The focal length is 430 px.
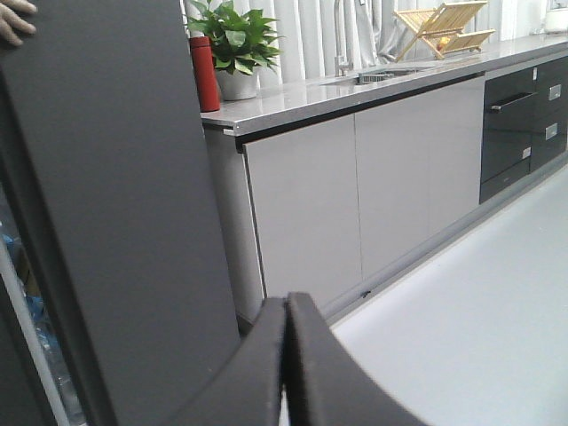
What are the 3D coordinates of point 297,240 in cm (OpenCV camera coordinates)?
(3.1, 11.1, 129.3)

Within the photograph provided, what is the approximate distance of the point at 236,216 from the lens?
1.178m

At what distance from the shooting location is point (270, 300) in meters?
0.115

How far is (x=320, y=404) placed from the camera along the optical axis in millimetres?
67

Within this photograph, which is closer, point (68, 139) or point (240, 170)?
point (68, 139)

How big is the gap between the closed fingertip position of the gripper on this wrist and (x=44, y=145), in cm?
78.3

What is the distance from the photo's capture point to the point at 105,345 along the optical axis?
909mm

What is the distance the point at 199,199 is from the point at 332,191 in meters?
0.501

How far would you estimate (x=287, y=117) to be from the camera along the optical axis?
117.0cm

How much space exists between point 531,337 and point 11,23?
1.322 m

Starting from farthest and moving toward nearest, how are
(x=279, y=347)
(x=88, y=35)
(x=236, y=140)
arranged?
(x=236, y=140)
(x=88, y=35)
(x=279, y=347)

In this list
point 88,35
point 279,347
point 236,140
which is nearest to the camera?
point 279,347

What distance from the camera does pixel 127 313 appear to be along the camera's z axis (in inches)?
36.57

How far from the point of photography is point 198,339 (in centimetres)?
105.9

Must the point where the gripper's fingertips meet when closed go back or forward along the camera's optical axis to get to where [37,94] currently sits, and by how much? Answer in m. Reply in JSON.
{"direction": "forward", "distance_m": 0.621}

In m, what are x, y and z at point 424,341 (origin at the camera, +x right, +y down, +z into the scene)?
(0.366, 0.367, 1.168)

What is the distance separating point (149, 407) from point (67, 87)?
71.2 cm

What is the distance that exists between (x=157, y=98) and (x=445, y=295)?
1008 mm

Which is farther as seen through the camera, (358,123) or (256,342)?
(358,123)

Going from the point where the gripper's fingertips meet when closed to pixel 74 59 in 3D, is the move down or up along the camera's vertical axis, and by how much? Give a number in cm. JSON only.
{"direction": "up", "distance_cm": 28.3}

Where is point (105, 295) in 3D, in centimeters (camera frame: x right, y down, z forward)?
(-37.1, 18.7, 89.0)

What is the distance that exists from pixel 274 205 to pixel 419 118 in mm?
749

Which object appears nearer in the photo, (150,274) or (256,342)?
(256,342)

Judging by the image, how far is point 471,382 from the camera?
3.456ft

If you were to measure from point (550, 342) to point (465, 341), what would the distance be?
0.209 m

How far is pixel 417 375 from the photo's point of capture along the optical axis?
3.533ft

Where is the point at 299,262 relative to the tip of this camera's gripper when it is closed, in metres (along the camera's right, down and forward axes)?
(0.036, 0.144, 1.190)
